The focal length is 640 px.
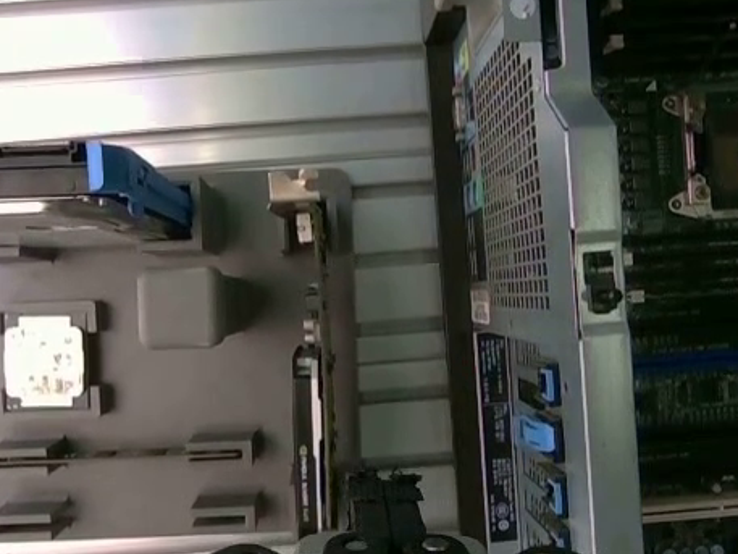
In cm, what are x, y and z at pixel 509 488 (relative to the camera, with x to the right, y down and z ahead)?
(7.9, 12.0, 35.6)

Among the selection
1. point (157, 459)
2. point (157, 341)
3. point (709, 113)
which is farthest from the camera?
point (709, 113)

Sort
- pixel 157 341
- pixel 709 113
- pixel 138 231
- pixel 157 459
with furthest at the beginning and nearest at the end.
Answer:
pixel 709 113 > pixel 157 459 > pixel 138 231 > pixel 157 341

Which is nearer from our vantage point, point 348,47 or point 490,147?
point 490,147

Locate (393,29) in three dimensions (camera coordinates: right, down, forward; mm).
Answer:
(14, -143, 375)

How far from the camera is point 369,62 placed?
1.228ft

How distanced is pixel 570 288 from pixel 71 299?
27.7 cm

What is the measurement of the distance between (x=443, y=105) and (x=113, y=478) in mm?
282

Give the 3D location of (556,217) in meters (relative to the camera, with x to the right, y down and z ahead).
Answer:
(0.063, -0.020, 0.218)

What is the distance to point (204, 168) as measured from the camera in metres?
0.370

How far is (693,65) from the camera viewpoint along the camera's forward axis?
1.187 ft

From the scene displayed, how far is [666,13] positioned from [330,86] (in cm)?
19.0

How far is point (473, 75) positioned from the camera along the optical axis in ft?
1.038

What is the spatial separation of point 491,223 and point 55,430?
0.266m

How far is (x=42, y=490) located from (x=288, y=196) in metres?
0.244

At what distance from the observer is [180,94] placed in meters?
0.370

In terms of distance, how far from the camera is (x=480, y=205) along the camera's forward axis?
324 millimetres

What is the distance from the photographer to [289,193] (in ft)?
0.804

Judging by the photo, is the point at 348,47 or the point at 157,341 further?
the point at 348,47

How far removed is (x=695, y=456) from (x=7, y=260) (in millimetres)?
399

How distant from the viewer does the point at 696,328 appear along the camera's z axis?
1.180 ft

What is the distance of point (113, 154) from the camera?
20.9 centimetres
